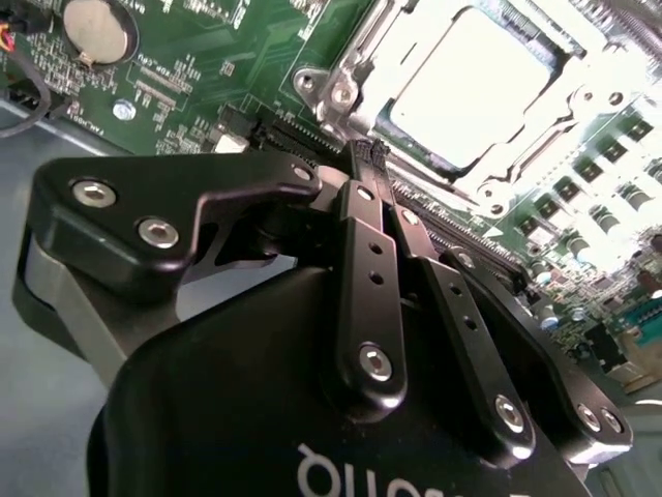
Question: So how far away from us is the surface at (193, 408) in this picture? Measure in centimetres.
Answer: 5.7 centimetres, roughly.

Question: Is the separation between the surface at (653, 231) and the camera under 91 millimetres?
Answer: No

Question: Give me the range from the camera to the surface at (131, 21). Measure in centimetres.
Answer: Around 13.4 centimetres.

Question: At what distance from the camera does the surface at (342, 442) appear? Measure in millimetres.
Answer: Maybe 62 millimetres.

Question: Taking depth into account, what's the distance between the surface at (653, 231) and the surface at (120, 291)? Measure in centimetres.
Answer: approx 20.9 centimetres

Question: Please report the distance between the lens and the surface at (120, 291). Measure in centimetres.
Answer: Looks like 7.2 centimetres.

